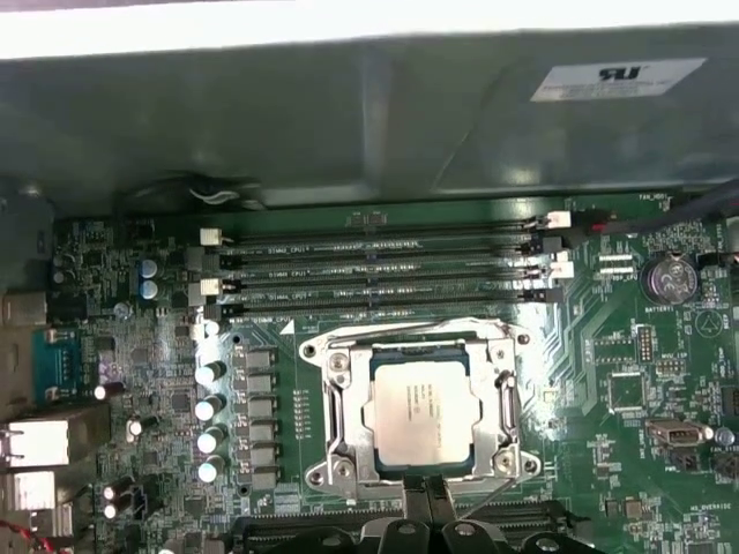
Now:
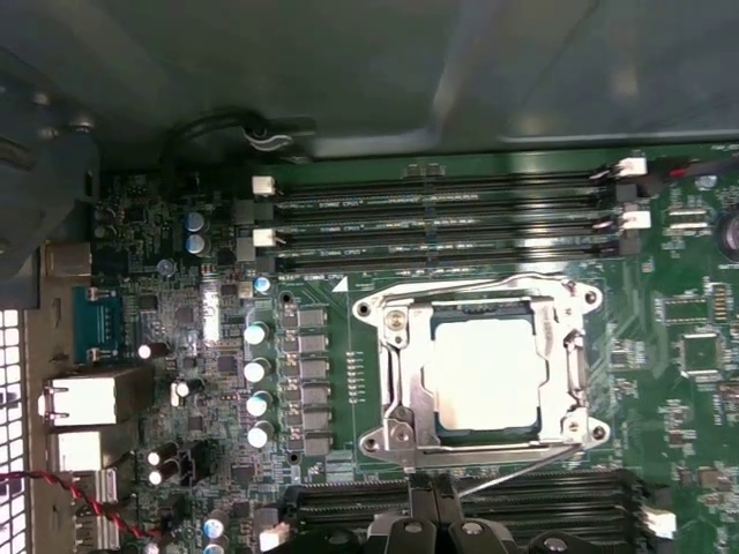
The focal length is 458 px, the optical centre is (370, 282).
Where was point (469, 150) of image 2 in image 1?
[410, 199]
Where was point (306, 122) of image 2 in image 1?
[249, 179]
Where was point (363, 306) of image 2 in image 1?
[308, 347]
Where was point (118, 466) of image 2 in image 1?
[75, 500]
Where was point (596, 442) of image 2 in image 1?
[528, 475]
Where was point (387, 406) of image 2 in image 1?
[330, 443]
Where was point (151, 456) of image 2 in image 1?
[106, 490]
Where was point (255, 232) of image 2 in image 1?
[203, 282]
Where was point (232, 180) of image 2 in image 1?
[185, 229]
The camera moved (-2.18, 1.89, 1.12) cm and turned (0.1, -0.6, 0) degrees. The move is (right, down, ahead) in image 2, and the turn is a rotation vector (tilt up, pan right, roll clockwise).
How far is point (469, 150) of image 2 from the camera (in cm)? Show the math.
Match in image 1: (410, 199)
Lens distortion: small
Without the rotation = (410, 199) rotated by (-0.1, 0.6, 0) degrees = (415, 200)
Disparity in x = 415 - 469 = -54 px
Pixels from centre = 415 - 370 = 45 px
Depth = (focal length * move right - pixels from centre * move ahead) / disparity = (458 * (-2.18) - 45 * 1.12) / (-54) = (-998.44 - 50.4) / (-54) = -1048.84 / (-54) = 19.4 cm
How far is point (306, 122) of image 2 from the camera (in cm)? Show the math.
Match in image 1: (249, 179)
Lens distortion: small
Without the rotation = (249, 179) rotated by (-0.1, 0.6, 0) degrees = (254, 180)
Disparity in y = 180 - 122 = 58 px
Pixels from centre = 180 - 282 = -102 px
Depth = (focal length * move down - pixels from centre * move ahead) / disparity = (458 * 1.89 - (-102) * 1.12) / 58 = (865.62 - (-114.24)) / 58 = 979.86 / 58 = 16.9 cm
